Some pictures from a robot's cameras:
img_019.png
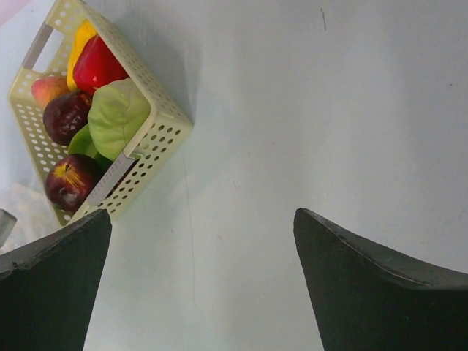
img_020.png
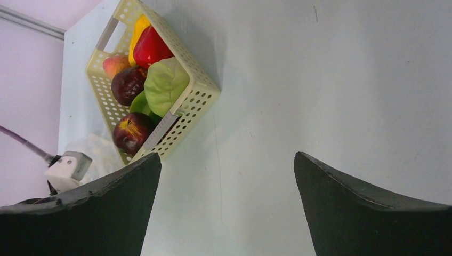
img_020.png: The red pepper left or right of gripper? left
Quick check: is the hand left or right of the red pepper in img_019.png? right
